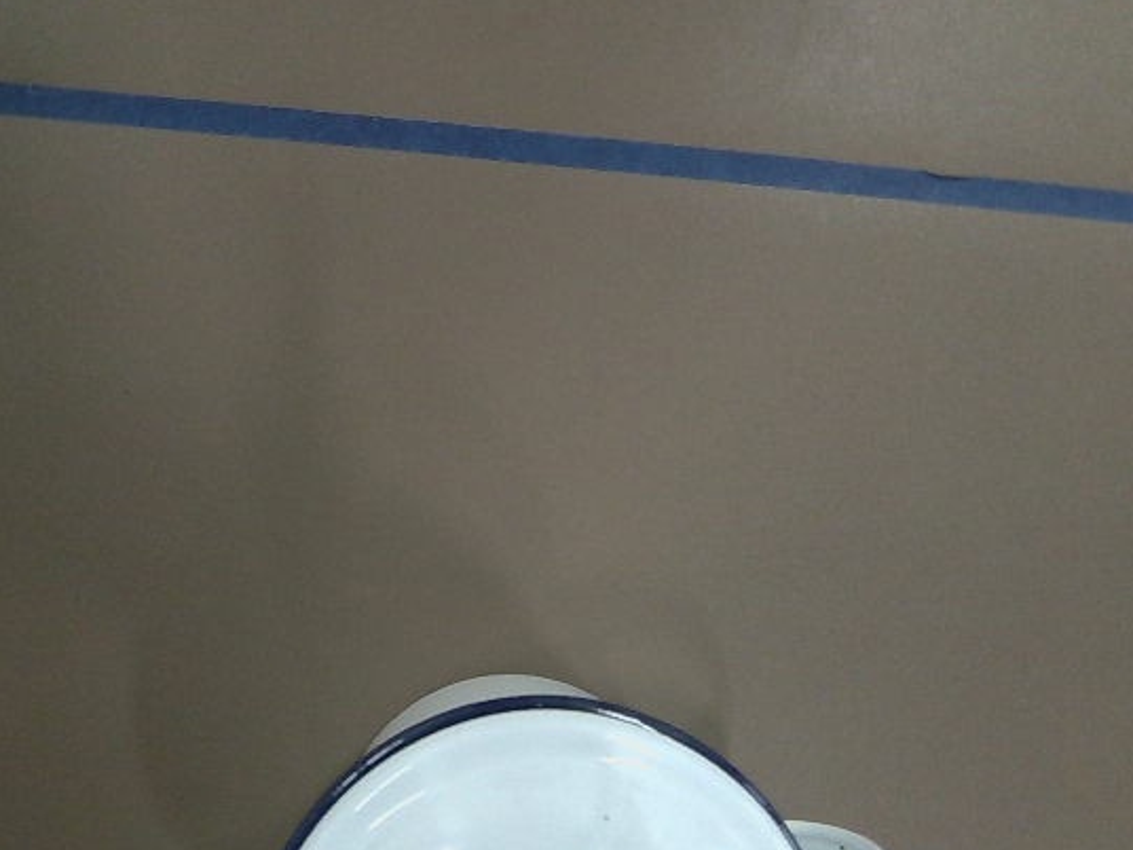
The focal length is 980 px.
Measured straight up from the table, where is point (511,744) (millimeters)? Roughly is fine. Its height is 106 millimeters.
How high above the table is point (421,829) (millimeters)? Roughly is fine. Its height is 105 millimeters.
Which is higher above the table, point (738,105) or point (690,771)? Point (690,771) is higher.
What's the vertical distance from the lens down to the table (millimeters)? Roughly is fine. It's 287 millimeters up.
